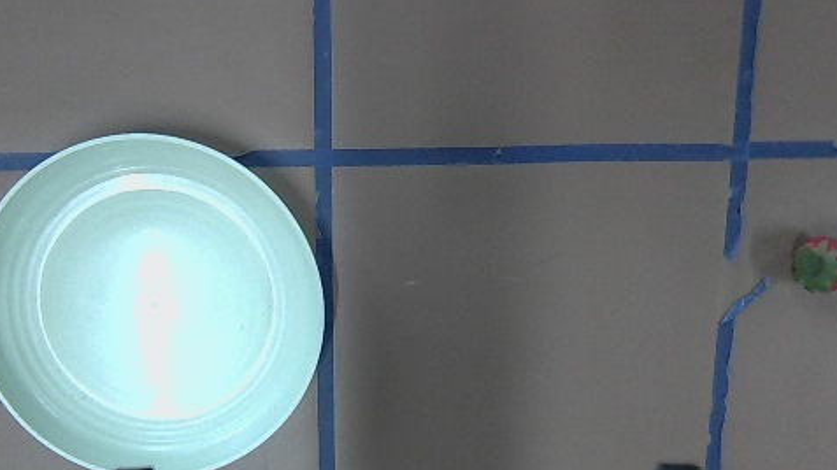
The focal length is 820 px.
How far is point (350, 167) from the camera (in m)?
0.468
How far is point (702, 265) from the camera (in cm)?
48.2
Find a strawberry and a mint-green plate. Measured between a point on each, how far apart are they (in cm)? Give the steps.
Strawberry: pixel (823, 260), depth ≈ 45.6 cm
Mint-green plate: pixel (144, 299), depth ≈ 47.6 cm
Difference across the image ≈ 38.3 cm
Depth difference = 47.6 − 45.6 = 2.0 cm
Distance = √(difference across the image² + depth difference²) = √(38.3² + 2.0²) = 38.4 cm
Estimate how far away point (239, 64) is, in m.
0.456
